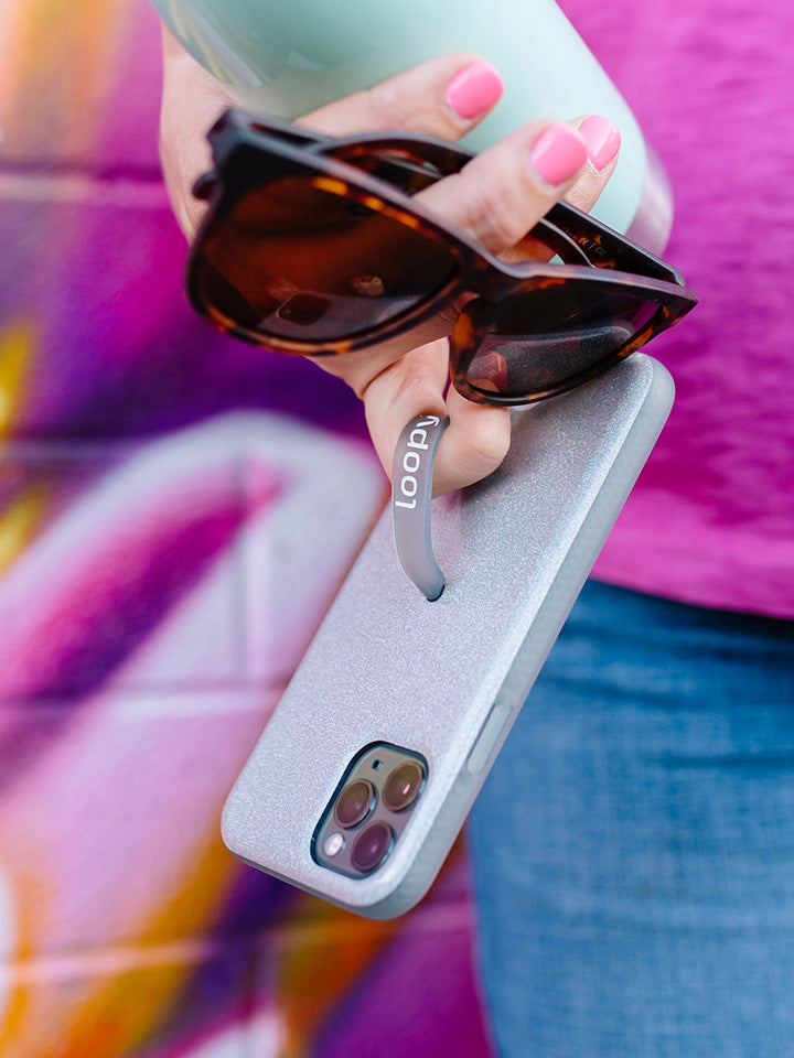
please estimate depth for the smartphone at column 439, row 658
30.6 cm.
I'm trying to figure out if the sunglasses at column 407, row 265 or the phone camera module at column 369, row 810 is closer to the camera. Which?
The sunglasses.
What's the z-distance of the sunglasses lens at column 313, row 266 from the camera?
25.2 cm.
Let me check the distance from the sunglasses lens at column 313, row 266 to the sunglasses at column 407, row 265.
2.2 cm.
